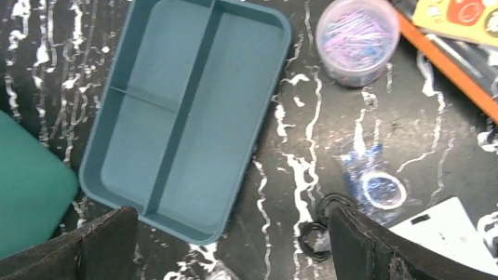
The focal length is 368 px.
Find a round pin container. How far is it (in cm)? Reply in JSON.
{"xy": [357, 27], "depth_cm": 26.5}
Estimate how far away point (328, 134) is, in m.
0.324
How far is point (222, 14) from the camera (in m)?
0.343
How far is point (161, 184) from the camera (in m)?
0.355
